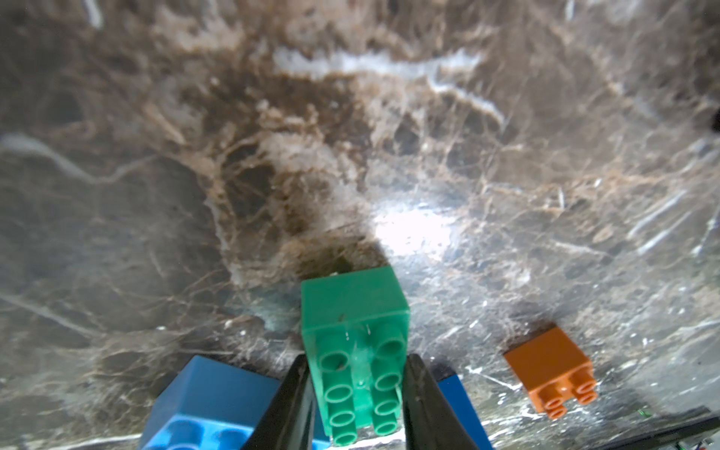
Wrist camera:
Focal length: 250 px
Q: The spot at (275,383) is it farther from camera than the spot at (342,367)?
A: Yes
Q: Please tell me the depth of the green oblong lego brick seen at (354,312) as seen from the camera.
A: About 0.072 m
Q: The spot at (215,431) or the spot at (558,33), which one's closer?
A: The spot at (558,33)
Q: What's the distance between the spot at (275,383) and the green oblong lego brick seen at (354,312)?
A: About 0.061 m
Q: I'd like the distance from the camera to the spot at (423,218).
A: About 0.081 m
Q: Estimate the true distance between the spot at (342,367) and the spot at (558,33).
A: About 0.099 m
